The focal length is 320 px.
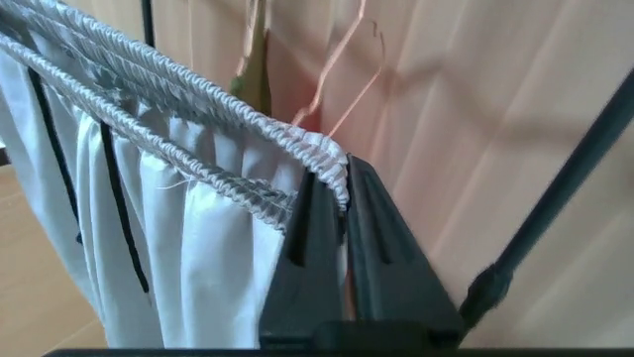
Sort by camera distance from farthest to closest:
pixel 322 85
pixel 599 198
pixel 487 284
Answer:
pixel 322 85 > pixel 599 198 > pixel 487 284

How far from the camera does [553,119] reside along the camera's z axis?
430 mm

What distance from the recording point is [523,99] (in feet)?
1.446

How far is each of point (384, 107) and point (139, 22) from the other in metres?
0.675

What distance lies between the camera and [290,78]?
64.1 cm

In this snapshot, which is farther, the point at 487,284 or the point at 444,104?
the point at 444,104

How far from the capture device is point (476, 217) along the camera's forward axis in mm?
558

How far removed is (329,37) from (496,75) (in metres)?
0.273

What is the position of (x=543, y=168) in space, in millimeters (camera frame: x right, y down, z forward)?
(329, -18, 464)

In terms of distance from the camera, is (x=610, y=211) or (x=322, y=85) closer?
(x=610, y=211)

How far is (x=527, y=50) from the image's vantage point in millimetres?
414

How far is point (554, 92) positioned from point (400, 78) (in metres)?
0.209

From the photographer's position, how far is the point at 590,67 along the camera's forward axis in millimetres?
385

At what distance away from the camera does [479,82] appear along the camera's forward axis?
464 mm

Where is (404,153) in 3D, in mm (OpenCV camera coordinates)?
(158, -49, 579)

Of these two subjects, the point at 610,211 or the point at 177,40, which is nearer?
the point at 610,211

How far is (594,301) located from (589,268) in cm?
7.3

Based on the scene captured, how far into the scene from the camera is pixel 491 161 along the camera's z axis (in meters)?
0.502

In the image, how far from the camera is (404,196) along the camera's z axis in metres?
0.621

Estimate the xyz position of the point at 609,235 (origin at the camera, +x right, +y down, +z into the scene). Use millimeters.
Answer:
(422, 79, 460)

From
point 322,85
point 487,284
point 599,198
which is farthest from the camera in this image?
point 322,85

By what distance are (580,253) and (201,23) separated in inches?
32.53

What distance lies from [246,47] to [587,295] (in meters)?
0.758
